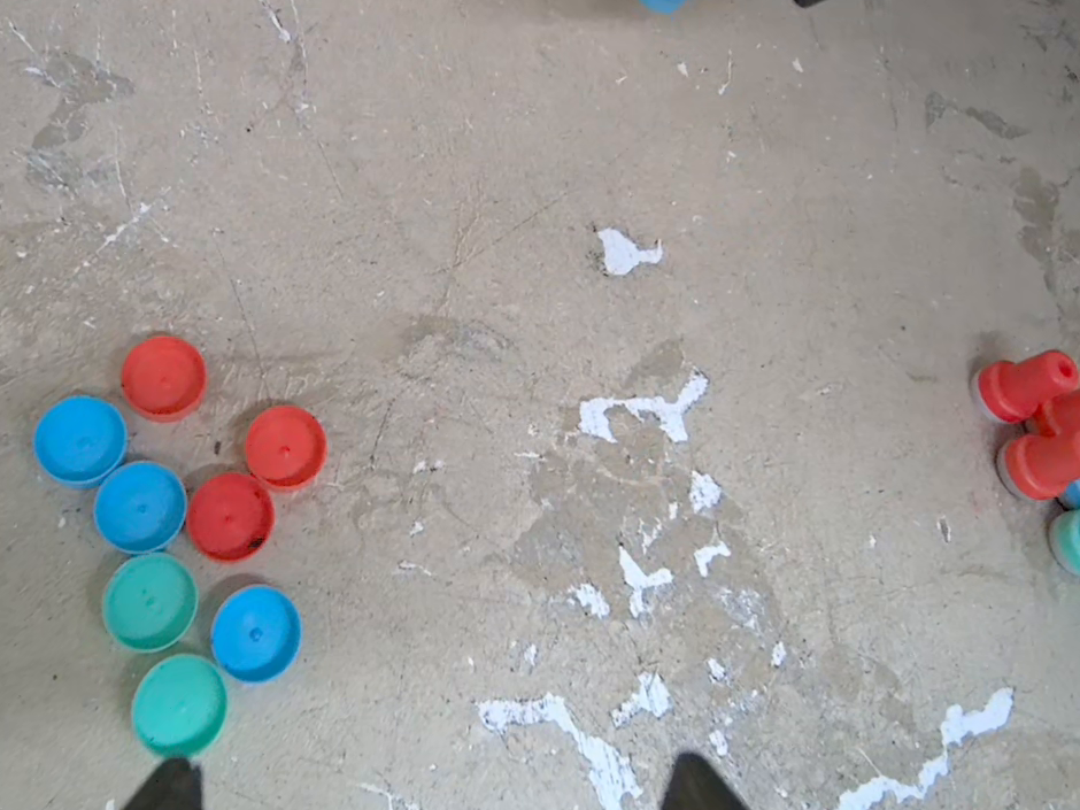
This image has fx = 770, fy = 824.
- Quick check: width of the small round blue plastic cap at (255, 626)? Round it.
- 3 cm
